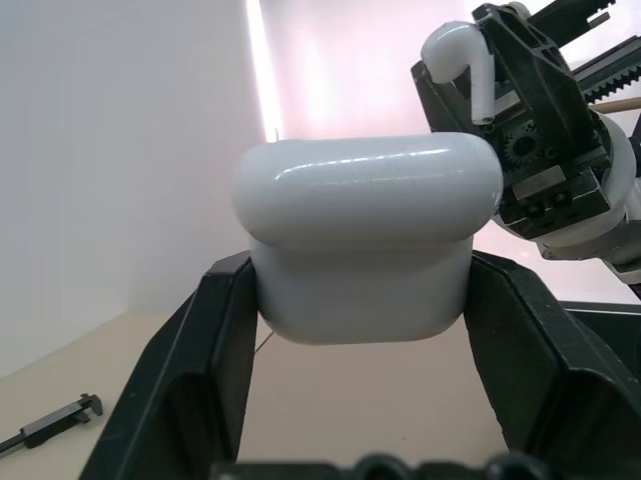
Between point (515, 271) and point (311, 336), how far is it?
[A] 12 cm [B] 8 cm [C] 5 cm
C
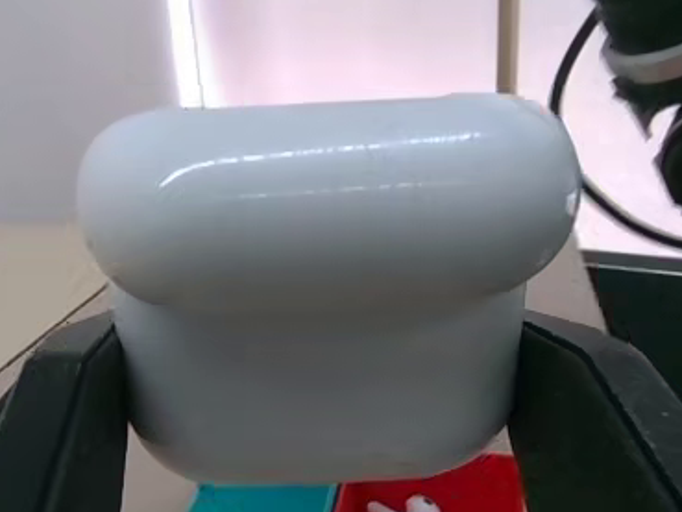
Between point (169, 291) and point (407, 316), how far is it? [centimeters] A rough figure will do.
3 cm.
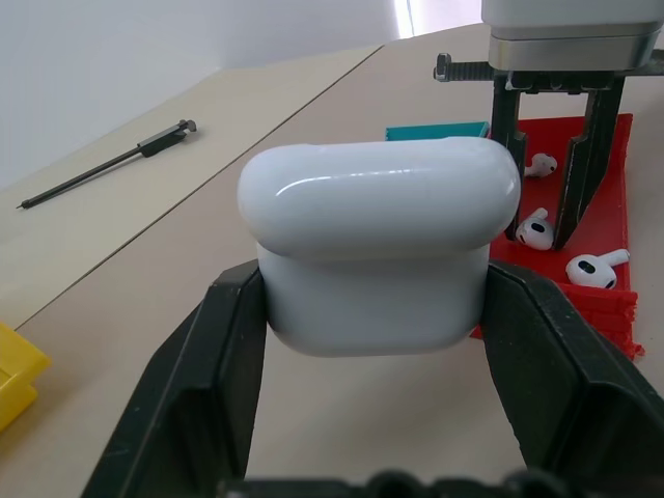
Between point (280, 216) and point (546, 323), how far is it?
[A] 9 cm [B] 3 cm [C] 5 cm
C
